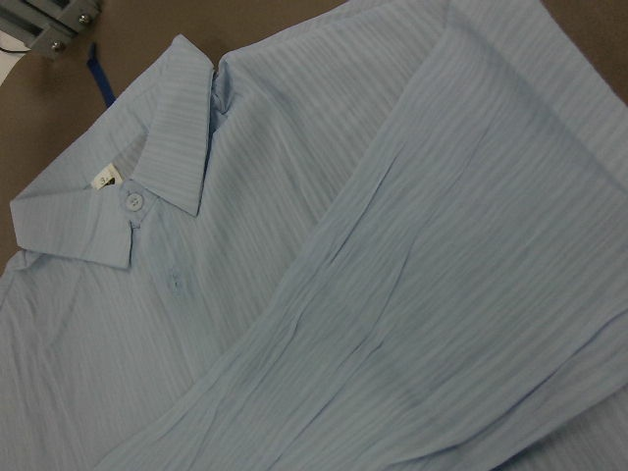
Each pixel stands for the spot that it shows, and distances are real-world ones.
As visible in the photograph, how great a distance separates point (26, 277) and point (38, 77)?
0.560 feet

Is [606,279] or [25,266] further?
[25,266]

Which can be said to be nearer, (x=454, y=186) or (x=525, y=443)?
(x=525, y=443)

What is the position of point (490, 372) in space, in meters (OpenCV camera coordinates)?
(0.083, 0.066, 0.216)

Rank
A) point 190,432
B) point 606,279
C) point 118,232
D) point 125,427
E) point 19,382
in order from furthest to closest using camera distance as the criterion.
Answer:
point 19,382, point 118,232, point 125,427, point 190,432, point 606,279

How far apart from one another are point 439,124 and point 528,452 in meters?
0.166

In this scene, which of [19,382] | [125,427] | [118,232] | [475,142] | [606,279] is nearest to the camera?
[606,279]

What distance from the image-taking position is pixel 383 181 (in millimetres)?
252

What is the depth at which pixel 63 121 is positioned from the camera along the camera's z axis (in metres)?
0.369

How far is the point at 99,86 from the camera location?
356 mm

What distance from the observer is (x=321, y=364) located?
251 mm

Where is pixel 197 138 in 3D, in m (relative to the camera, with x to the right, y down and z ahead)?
(-0.080, -0.065, 0.308)

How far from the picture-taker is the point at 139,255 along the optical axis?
31.7 centimetres

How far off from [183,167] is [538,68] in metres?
0.223

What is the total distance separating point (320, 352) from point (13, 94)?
0.361 m

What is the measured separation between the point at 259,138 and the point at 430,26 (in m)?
0.120

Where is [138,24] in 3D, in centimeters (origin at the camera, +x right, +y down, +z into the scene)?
(-13.6, -16.1, 34.8)

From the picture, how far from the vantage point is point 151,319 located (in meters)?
0.305

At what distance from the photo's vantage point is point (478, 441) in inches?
8.39

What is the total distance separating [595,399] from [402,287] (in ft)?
0.319

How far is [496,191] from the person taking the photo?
0.744 ft

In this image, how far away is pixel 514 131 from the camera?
228 millimetres
